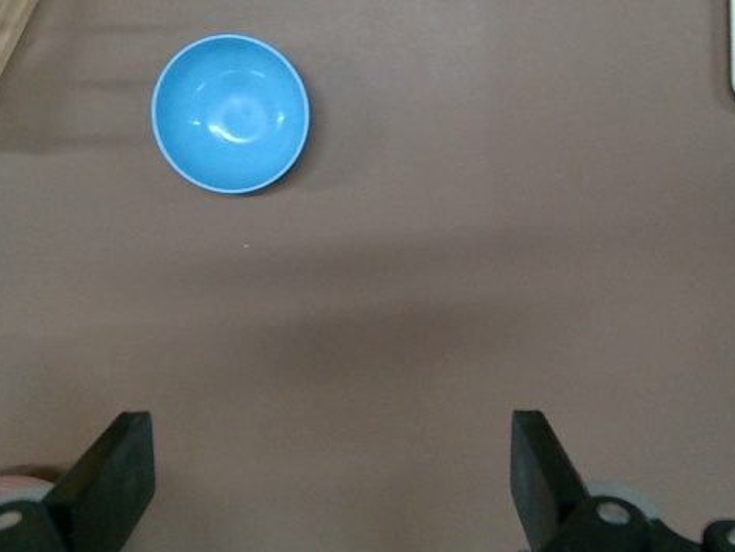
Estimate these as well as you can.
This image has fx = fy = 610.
**What's the depth to the blue bowl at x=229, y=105?**
55.3 cm

**Please report the left/right offset of the blue bowl from the gripper.**
12.0 cm to the left

**Compute the up-down displacement of the blue bowl from the gripper's pointing axis in the gripper's frame.**
10.9 cm up

